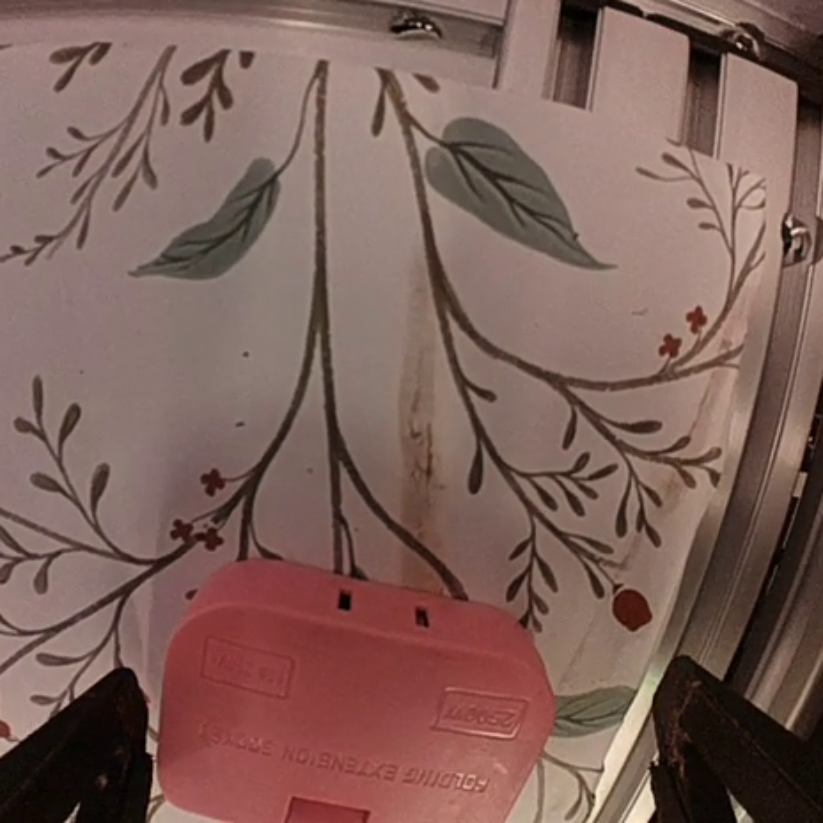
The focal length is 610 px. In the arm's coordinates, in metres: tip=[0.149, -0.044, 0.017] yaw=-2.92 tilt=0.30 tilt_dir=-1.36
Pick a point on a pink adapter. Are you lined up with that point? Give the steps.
Pink adapter: at (329, 697)
Where the gripper would land: (399, 706)
Offset right in the picture ~ -0.011 m
Offset up in the picture ~ 0.006 m
Picture right, in the arm's axes = (cos(yaw), sin(yaw)) = (cos(-2.92), sin(-2.92)) = (-0.976, -0.220)
Picture up, in the arm's axes = (-sin(yaw), cos(yaw)) = (0.220, -0.976)
Move = offset right * picture right + offset up * picture up = -0.011 * (-0.976, -0.220) + 0.006 * (0.220, -0.976) = (0.012, -0.003) m
Target = tip + move = (0.149, -0.044) + (0.012, -0.003) = (0.161, -0.047) m
Distance to move = sqrt(0.012**2 + (-0.003)**2) = 0.012 m
Lined up (within 0.02 m)? 0.012 < 0.02, so yes
